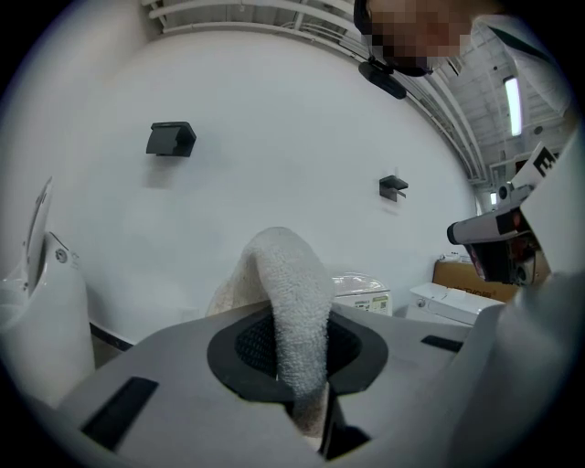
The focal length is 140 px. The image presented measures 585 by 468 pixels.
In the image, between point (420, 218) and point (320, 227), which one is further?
point (420, 218)

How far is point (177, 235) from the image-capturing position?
0.469 metres

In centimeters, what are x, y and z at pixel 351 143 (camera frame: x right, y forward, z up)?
(35.3, 69.9, 52.8)

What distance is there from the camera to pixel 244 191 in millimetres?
544

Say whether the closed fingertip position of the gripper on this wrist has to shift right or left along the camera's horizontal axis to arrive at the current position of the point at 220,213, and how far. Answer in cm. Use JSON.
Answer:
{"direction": "left", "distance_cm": 29.7}

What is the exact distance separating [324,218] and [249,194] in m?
0.357

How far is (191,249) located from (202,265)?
0.078 metres

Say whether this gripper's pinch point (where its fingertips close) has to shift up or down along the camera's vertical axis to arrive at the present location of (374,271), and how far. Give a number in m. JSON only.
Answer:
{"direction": "down", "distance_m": 0.168}

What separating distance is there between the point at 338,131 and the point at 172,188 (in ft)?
2.992

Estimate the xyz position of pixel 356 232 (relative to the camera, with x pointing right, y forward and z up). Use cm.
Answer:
(33.9, 68.0, -0.1)

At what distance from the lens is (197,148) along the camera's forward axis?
48.8cm

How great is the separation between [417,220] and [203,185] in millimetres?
1394

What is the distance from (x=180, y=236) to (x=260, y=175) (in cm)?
42.3

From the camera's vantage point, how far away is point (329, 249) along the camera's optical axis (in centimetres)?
63.5

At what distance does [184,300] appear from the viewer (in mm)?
464

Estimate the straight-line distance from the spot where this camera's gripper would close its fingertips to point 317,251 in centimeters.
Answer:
52.2

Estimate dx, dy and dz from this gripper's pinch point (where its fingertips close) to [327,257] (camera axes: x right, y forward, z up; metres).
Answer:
(0.160, 0.522, -0.064)

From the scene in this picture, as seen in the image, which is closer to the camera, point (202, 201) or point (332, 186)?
point (202, 201)

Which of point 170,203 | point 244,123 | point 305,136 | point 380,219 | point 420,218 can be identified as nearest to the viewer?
point 170,203

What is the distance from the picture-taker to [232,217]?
0.530 meters

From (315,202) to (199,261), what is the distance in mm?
566

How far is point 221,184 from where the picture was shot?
52.0cm

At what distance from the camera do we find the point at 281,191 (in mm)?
585

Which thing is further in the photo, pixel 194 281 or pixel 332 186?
pixel 332 186

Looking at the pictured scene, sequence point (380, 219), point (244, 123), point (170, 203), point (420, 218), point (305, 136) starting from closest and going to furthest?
point (170, 203)
point (244, 123)
point (305, 136)
point (380, 219)
point (420, 218)

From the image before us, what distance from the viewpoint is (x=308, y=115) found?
2.071ft

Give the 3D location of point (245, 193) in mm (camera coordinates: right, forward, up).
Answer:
(-195, 545, 164)
